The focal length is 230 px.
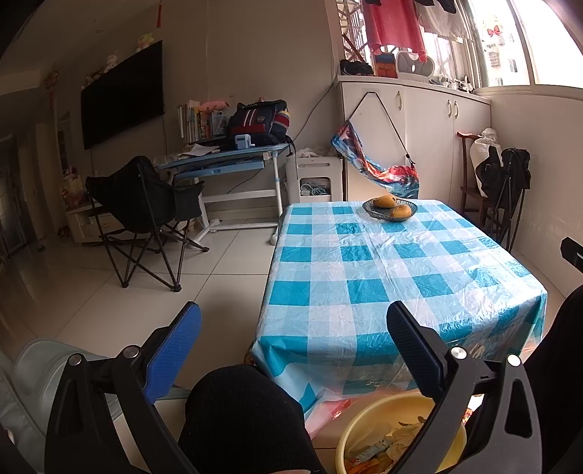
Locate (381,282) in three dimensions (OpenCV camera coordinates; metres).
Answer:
(0.136, 0.068, 0.324)

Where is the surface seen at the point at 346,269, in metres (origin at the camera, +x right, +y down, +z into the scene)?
(0.090, 0.052, 0.366)

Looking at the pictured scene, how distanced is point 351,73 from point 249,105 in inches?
30.87

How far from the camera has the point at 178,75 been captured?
1318 millimetres

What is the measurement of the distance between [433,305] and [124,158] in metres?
2.402

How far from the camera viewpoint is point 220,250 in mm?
1382

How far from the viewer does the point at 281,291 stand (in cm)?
32.7

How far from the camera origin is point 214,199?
62.37 inches

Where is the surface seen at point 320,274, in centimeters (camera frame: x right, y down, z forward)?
(4.6, 6.0, 36.0)

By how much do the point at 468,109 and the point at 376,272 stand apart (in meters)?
1.623

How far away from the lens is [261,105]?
1.176 meters

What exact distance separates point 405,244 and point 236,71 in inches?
64.58

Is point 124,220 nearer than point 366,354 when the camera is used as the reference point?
No

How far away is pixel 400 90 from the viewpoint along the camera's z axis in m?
1.106

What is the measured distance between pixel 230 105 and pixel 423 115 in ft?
4.410

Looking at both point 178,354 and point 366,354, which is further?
point 366,354

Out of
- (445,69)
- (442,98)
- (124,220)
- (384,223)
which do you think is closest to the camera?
(384,223)

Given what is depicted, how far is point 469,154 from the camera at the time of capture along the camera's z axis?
1175 millimetres

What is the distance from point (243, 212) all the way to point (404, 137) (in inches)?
50.75

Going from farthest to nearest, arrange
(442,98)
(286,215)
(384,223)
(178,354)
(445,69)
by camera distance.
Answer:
(445,69)
(442,98)
(286,215)
(384,223)
(178,354)

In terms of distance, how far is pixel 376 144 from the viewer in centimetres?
128.4

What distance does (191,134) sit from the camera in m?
1.386

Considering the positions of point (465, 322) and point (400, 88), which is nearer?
point (465, 322)
